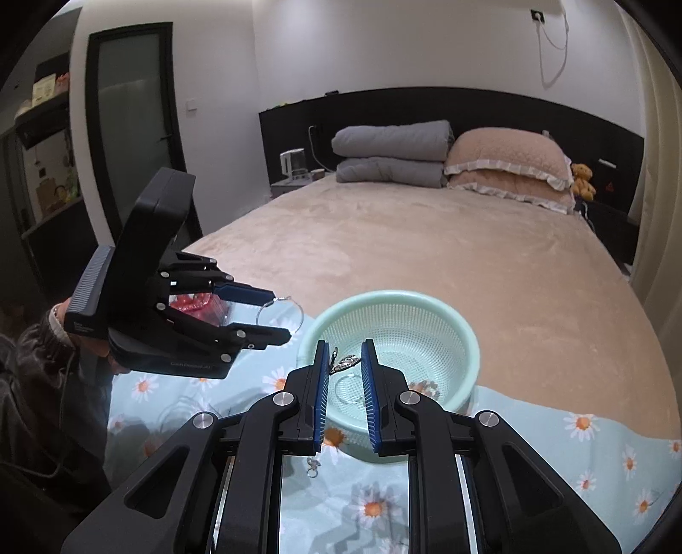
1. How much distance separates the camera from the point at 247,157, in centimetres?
202.0 cm
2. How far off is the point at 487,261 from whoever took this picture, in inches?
21.7 in
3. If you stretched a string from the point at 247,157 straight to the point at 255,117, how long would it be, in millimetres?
402 mm
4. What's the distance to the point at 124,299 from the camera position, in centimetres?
11.1 cm
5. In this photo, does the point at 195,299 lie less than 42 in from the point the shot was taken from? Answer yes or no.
yes
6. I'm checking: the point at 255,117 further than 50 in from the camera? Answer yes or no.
yes
